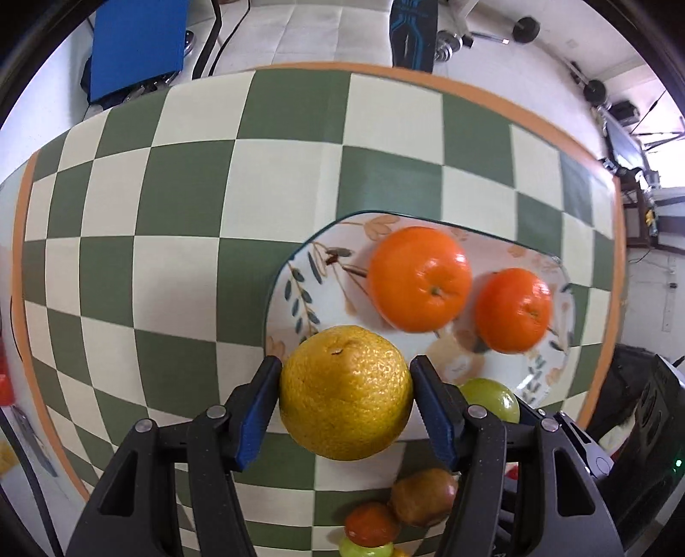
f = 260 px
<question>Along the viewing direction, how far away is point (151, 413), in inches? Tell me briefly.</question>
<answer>Point (151, 413) sits 6.7 inches from the camera.</answer>
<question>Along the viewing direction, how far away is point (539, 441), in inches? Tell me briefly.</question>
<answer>Point (539, 441) sits 2.1 inches from the camera.</answer>
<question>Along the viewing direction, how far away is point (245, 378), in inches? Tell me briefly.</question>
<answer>Point (245, 378) sits 7.0 inches from the camera.</answer>
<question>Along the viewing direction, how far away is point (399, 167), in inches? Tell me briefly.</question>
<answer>Point (399, 167) sits 6.8 inches from the camera.</answer>
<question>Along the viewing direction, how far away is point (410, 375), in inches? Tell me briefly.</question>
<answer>Point (410, 375) sits 4.1 inches from the camera.</answer>
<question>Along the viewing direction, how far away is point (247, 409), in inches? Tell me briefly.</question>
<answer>Point (247, 409) sits 2.9 inches from the camera.</answer>
